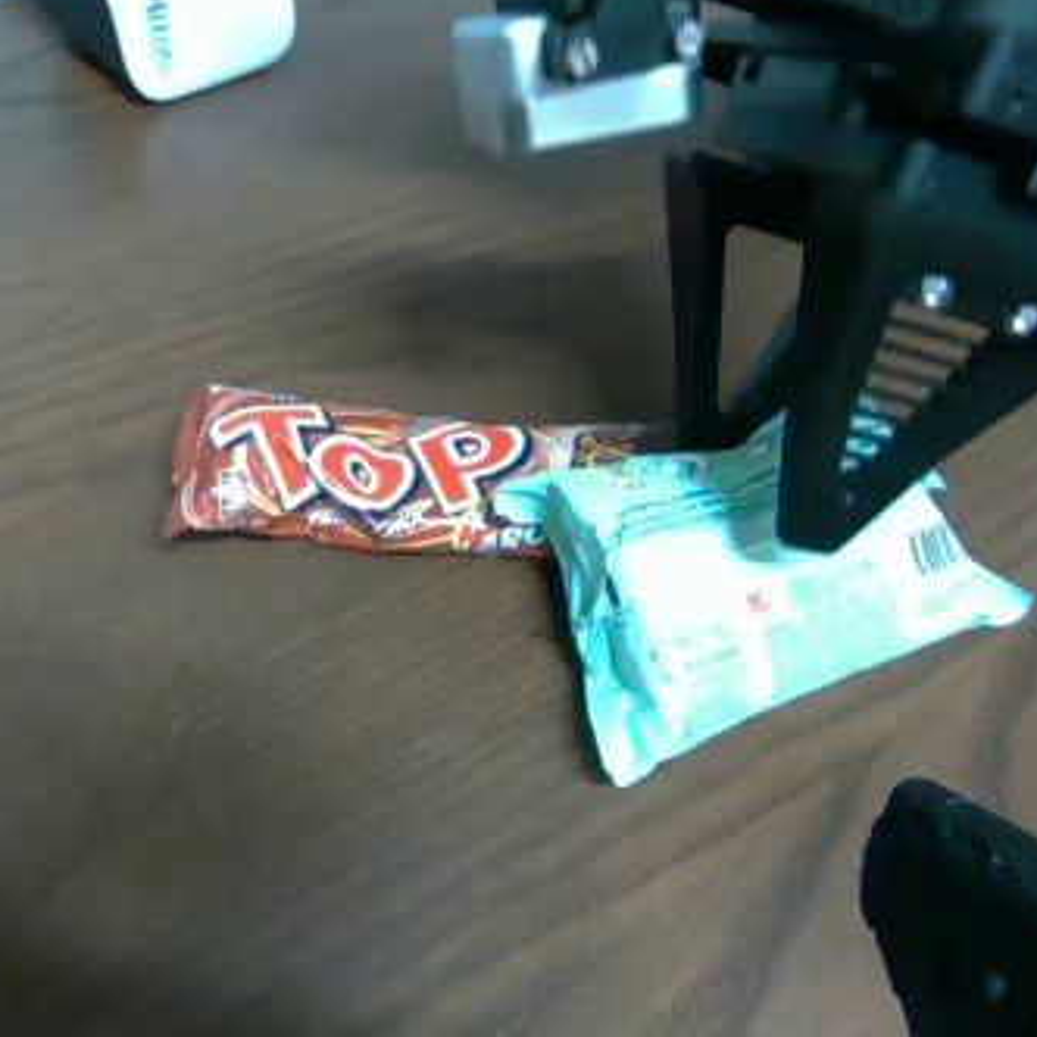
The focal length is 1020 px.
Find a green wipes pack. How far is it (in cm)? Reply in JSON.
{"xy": [729, 620], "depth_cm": 23.9}
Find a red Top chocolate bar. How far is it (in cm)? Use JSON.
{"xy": [348, 476], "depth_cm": 27.5}
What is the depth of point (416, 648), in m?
0.263
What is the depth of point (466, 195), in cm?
40.3
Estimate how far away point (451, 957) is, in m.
0.212
